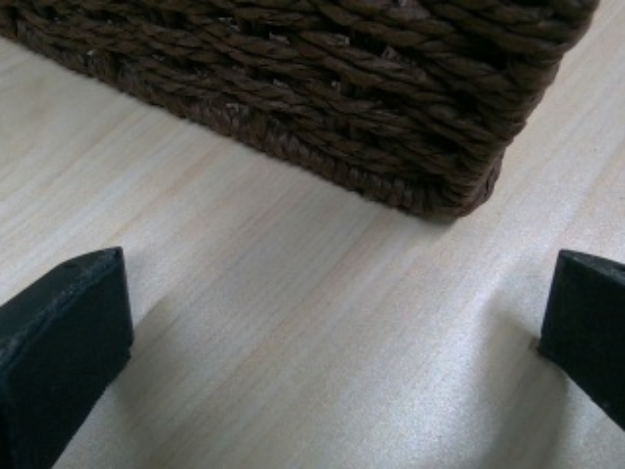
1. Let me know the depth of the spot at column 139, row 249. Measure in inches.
It's 4.3 inches away.
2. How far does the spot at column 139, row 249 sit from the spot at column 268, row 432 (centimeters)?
Roughly 5.6 centimeters.
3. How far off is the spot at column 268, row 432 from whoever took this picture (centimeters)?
9.0 centimeters, roughly.
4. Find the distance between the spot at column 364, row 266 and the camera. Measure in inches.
That's 4.3 inches.
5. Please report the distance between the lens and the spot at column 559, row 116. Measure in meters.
Estimated at 0.134 meters.
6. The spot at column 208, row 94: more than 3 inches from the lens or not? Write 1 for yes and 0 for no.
1
